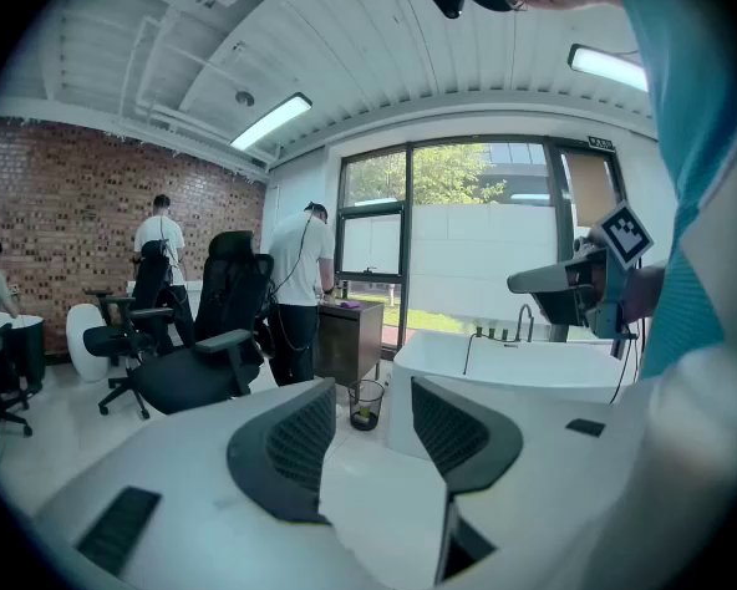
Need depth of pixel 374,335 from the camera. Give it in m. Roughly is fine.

1.57 m.

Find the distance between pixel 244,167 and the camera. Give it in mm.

2118 mm.

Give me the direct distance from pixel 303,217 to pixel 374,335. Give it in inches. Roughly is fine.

42 in.

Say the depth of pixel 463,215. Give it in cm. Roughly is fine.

178 cm.

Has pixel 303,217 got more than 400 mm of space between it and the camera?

Yes.

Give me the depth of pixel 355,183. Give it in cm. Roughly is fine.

226 cm.

